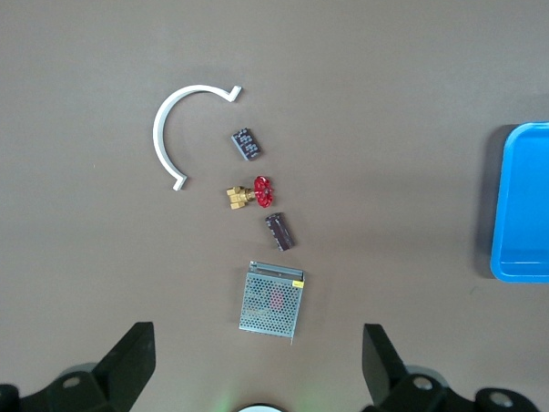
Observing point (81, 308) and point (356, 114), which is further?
point (81, 308)

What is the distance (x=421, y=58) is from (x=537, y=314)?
499mm

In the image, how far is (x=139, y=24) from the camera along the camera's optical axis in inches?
22.30

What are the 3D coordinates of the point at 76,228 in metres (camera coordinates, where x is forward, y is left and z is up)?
(0.644, 0.361, -0.041)

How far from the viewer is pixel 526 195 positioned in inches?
22.82

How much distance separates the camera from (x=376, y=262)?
0.623 m

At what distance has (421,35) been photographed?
0.543 metres

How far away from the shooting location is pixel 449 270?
2.025ft

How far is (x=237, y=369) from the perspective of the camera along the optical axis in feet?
2.246

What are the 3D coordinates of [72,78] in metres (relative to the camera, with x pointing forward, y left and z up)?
(0.590, 0.336, 0.211)

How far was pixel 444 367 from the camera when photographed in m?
0.657

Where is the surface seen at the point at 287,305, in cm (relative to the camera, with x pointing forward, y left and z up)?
(61.1, -2.2, -17.3)

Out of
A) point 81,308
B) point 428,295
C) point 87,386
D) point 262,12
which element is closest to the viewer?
point 87,386

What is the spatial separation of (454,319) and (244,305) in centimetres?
38.6

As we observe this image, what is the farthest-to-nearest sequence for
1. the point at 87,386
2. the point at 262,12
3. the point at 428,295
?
the point at 428,295, the point at 262,12, the point at 87,386

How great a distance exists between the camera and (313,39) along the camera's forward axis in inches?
21.83

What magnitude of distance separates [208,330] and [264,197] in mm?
292

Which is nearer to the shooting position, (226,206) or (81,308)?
(226,206)

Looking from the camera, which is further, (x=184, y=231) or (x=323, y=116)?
(x=184, y=231)

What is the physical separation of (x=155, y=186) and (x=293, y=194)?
24.2 cm

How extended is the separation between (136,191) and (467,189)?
0.570m

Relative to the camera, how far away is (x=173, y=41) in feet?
1.864

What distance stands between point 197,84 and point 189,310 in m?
0.405
